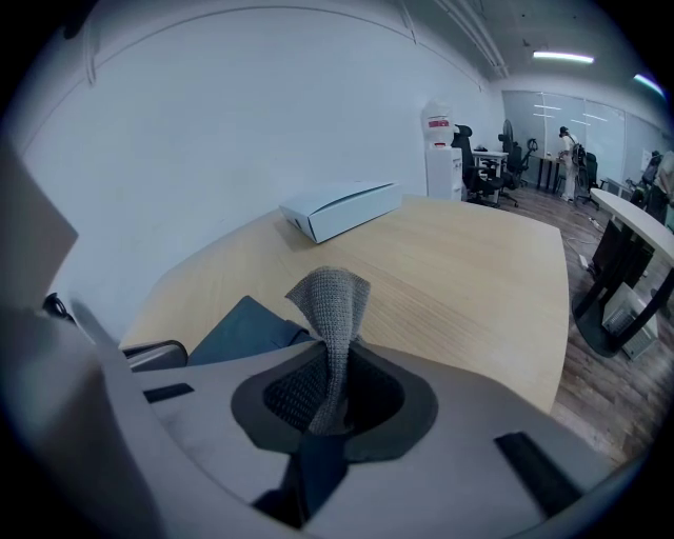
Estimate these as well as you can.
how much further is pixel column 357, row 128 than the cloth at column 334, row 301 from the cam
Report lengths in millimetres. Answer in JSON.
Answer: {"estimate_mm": 829}
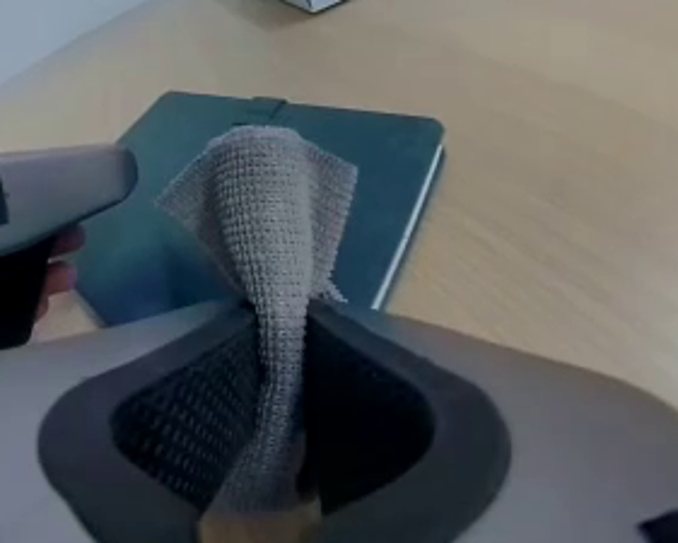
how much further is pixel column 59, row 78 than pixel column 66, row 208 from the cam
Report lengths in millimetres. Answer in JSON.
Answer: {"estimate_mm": 322}
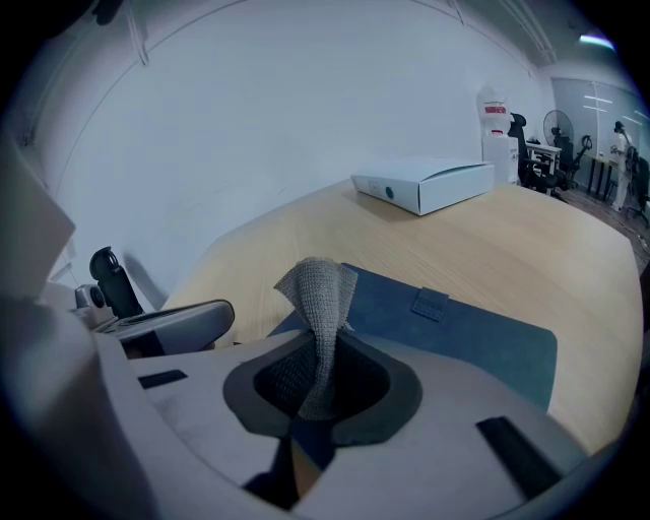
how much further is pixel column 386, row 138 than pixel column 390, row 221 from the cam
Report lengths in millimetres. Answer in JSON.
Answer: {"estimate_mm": 513}
